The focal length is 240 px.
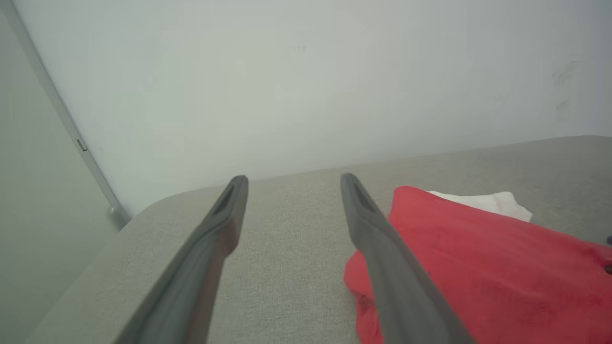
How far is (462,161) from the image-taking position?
1.474 feet

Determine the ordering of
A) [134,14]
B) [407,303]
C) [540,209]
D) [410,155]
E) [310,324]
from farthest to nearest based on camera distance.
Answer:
[410,155], [134,14], [540,209], [310,324], [407,303]

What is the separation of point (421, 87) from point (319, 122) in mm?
288

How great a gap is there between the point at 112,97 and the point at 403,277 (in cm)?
78.7

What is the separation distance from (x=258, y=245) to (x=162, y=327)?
0.918ft

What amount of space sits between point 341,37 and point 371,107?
0.635ft

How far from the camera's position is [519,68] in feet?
1.963

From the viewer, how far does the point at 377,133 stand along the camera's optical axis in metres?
0.664

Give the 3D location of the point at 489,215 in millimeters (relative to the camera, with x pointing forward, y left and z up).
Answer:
(275, -225, -60)

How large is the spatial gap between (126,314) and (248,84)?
51.5 centimetres

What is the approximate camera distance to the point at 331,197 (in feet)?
1.308

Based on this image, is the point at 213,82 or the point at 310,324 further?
the point at 213,82

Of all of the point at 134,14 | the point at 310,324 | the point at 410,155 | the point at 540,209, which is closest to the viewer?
the point at 310,324

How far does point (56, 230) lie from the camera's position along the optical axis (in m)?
0.542

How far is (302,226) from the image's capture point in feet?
1.112

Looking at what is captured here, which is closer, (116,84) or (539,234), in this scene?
(539,234)

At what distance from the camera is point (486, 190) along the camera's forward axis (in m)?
0.352

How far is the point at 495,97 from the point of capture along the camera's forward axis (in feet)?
2.067

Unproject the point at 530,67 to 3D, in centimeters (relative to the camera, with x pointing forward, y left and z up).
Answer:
(59.7, -61.4, 26.9)

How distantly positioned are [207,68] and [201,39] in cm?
6.6

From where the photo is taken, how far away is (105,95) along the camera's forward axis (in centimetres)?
59.8

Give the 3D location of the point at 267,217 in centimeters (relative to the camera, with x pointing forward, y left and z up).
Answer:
(37.4, 5.8, -8.2)

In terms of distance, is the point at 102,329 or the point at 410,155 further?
the point at 410,155
